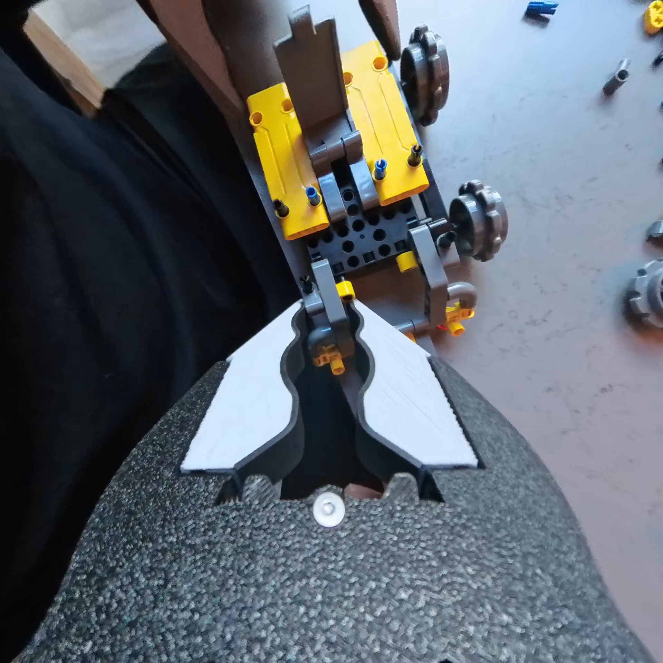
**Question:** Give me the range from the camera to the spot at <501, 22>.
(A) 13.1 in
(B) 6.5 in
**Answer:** (B)

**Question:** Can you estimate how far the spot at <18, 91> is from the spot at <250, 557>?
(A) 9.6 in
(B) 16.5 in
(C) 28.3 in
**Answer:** (A)

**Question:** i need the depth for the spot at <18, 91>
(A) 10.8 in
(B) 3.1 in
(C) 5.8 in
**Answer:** (C)

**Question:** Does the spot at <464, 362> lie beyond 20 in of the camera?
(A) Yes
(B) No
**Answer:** (B)

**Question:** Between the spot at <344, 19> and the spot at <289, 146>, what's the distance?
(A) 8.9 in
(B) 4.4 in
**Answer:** (B)

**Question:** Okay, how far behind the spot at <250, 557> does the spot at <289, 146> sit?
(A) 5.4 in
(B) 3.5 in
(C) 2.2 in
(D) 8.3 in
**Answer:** (B)

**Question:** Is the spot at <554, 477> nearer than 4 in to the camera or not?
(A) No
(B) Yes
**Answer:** (A)

